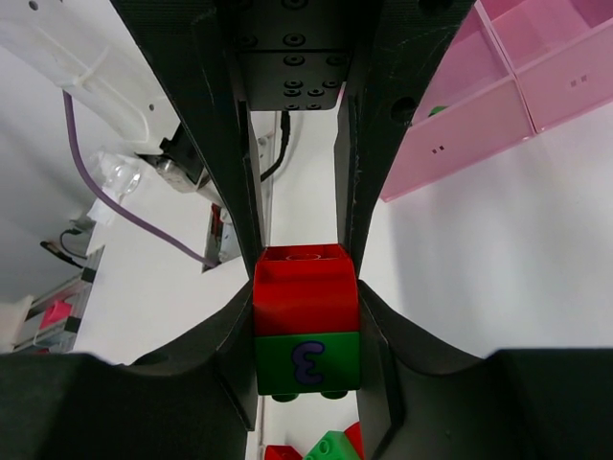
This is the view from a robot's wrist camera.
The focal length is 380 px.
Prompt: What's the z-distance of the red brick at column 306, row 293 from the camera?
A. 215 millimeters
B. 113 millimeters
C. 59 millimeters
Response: B. 113 millimeters

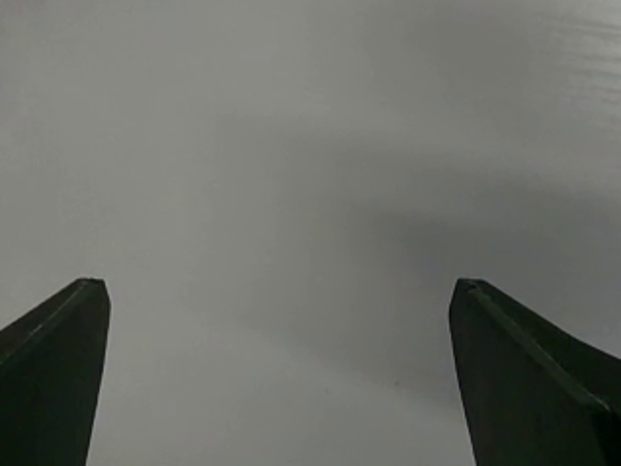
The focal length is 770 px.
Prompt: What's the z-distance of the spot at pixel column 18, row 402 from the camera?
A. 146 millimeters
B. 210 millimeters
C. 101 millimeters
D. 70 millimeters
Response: C. 101 millimeters

